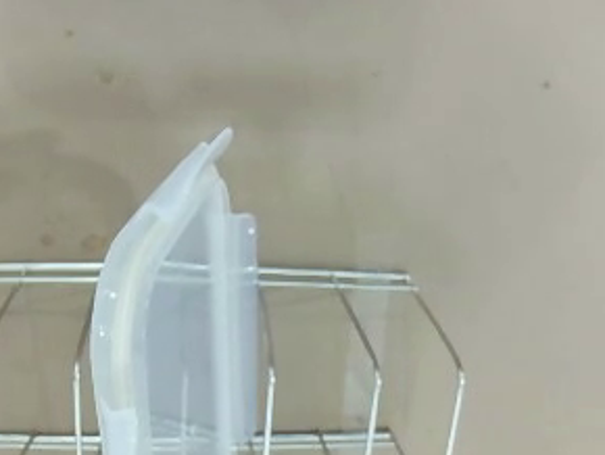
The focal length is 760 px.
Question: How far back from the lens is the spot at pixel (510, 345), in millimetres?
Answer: 386 mm, roughly.

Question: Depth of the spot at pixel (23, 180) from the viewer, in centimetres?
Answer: Looks like 34.6 cm.

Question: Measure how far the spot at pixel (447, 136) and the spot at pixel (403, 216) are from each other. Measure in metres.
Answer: It's about 0.044 m.

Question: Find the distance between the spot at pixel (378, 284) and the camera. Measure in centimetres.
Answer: Depth: 37.3 cm.

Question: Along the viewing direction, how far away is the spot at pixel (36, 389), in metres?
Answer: Somewhere near 0.363 m.

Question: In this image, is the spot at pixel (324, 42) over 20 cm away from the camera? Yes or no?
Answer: yes

